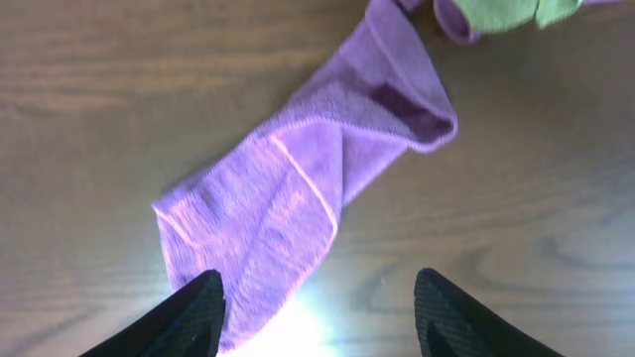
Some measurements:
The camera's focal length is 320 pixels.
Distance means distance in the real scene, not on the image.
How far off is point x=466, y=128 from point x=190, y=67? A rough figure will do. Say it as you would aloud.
Twenty-five centimetres

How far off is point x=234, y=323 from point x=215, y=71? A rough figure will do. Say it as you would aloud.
Twenty-two centimetres

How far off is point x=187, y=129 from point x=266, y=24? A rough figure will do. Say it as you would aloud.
Twelve centimetres

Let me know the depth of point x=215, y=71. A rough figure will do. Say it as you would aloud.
Twenty-eight centimetres

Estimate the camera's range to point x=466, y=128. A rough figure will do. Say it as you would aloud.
Twenty-eight centimetres

